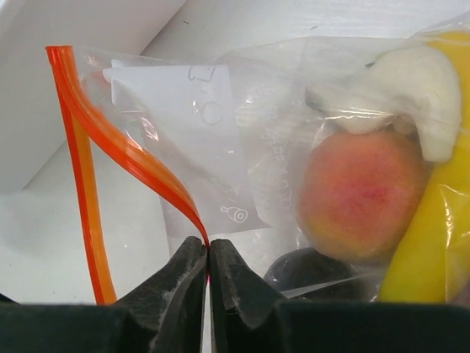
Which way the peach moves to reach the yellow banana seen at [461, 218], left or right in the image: right.
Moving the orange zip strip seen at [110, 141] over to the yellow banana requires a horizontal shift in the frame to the right.
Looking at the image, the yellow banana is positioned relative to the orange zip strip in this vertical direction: down.
